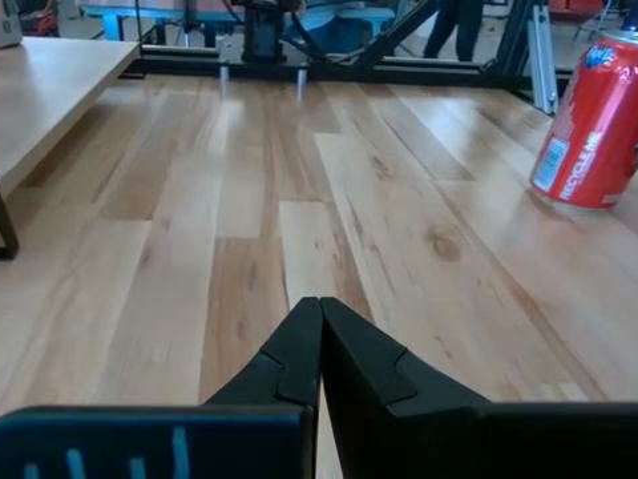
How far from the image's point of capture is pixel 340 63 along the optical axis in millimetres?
621

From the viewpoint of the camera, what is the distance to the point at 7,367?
0.587 ft

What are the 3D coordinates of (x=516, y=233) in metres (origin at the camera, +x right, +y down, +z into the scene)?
(0.142, -0.004, 0.323)

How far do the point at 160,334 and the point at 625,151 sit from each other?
1.114 feet

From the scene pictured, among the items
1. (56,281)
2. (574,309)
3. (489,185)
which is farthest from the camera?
(489,185)

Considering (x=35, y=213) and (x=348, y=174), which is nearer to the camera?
(x=35, y=213)

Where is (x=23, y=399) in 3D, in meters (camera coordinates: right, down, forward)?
(-0.123, 0.067, 0.168)

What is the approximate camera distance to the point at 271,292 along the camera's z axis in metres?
0.242

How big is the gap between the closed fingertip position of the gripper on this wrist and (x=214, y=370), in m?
0.104

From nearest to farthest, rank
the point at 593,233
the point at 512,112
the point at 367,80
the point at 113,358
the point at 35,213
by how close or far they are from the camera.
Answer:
the point at 113,358, the point at 35,213, the point at 593,233, the point at 512,112, the point at 367,80

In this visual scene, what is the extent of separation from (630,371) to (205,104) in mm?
454

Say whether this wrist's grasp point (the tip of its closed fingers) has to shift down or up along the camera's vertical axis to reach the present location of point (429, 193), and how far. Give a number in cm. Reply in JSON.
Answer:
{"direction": "up", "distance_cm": 5.8}

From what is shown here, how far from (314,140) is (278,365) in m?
0.385

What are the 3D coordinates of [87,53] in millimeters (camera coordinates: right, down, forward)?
(-266, -213, 470)

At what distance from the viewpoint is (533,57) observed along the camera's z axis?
0.616 m

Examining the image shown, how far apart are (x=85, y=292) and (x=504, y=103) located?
585 mm

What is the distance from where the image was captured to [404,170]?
15.51 inches

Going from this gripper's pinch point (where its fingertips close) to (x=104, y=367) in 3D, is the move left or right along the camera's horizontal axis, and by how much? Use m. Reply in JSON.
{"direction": "left", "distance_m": 0.097}

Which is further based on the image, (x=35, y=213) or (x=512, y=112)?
(x=512, y=112)

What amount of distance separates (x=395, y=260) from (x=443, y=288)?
3.5 centimetres

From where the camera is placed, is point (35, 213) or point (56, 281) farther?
point (35, 213)

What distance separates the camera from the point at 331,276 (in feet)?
0.850

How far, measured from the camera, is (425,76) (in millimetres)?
650

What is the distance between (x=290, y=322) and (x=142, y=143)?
35.8 cm

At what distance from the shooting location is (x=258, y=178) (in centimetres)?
35.4

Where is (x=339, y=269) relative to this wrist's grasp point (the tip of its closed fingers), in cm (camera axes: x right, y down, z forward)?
(1.2, -0.2, 15.6)

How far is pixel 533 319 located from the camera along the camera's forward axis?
24.7 centimetres
